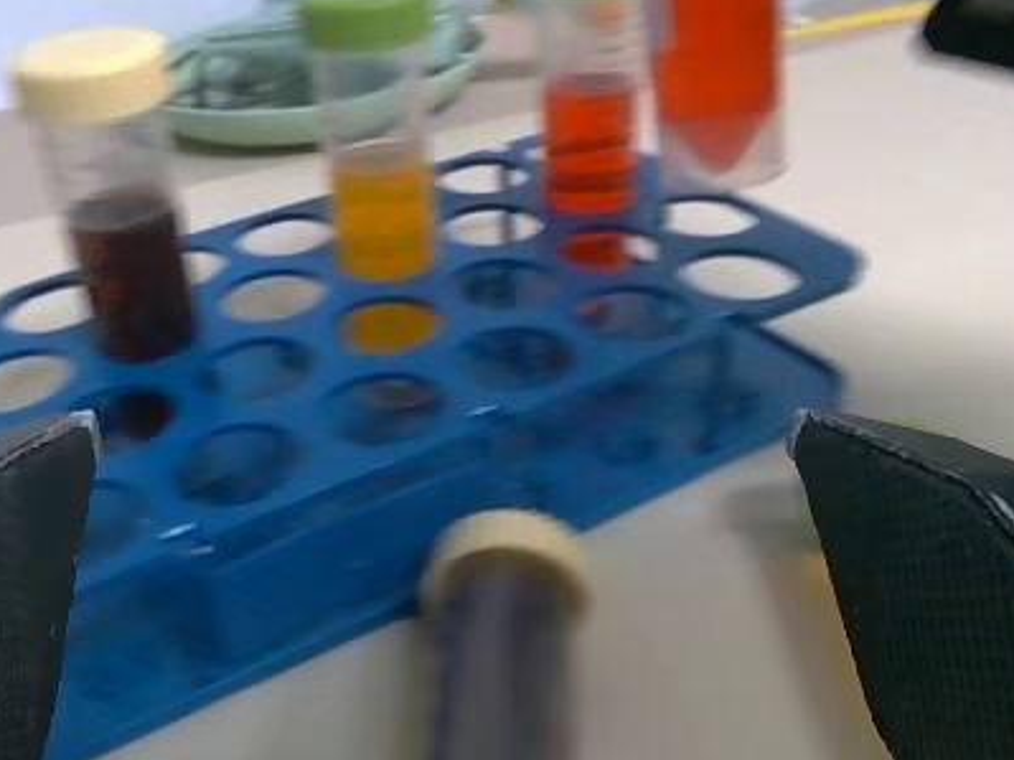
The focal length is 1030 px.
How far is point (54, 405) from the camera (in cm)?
24.5
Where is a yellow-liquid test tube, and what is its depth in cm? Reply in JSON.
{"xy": [367, 24], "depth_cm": 23.8}
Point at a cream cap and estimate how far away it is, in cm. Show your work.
Pixel: (90, 74)
Edges: (11, 74), (169, 74)
Span in pixels = 169 − 11 = 158 px
True span ≈ 3.3 cm
Distance = focal length × true span ÷ span in pixels = 1030 × 3.3 ÷ 158 = 21.5 cm
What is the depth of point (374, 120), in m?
0.256
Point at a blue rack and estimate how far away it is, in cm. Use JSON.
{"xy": [283, 471], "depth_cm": 21.4}
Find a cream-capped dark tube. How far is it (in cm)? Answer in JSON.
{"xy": [509, 585], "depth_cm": 20.2}
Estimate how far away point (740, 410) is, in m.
0.271
